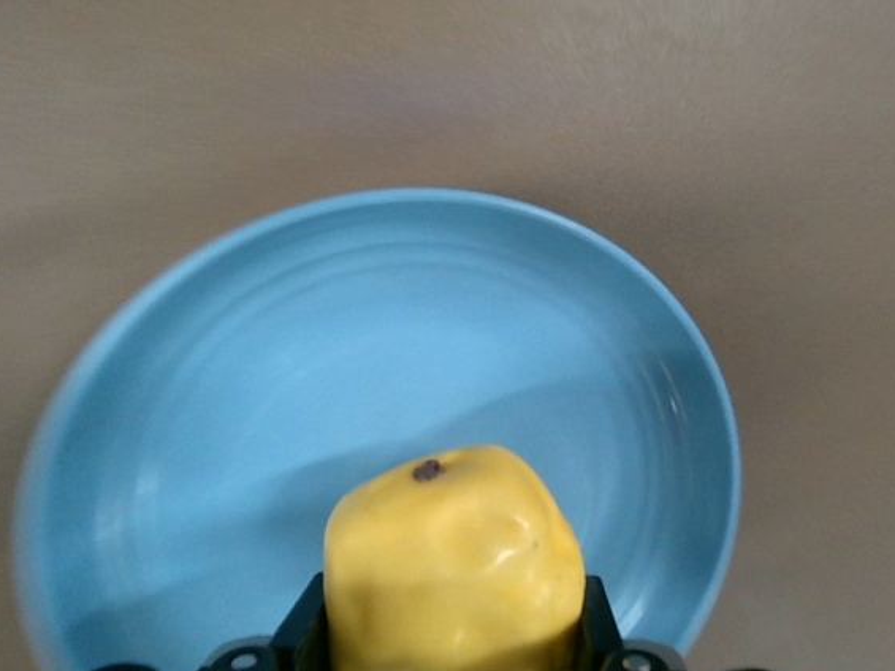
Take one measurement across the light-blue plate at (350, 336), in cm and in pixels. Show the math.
Actual span ≈ 19.9 cm
Edge pixels: (31, 450), (731, 408)
Span in pixels = √((731 - 31)² + (450 - 408)²) = 701 px
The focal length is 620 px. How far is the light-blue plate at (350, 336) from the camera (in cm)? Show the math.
Depth = focal length × actual span / span in pixels = 620 × 19.9 / 701 = 17.6 cm
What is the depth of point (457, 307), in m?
0.17
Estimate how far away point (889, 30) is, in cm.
19.3
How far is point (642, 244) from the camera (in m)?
0.19
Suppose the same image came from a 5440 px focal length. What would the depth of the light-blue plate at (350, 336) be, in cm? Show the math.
Depth = focal length × actual span / span in pixels = 5440 × 19.9 / 701 = 154.4 cm
